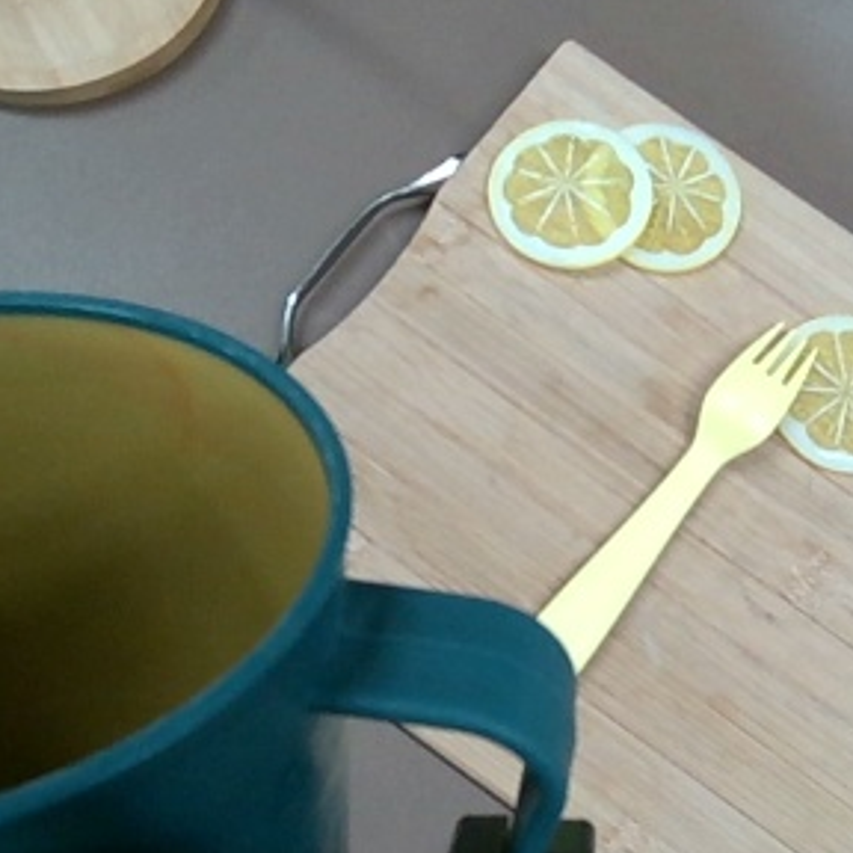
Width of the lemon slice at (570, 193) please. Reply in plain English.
Edge to edge, the lemon slice at (570, 193) spans 5.9 centimeters.
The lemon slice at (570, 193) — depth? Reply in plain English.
In this image, the depth of the lemon slice at (570, 193) is roughly 41.2 centimeters.
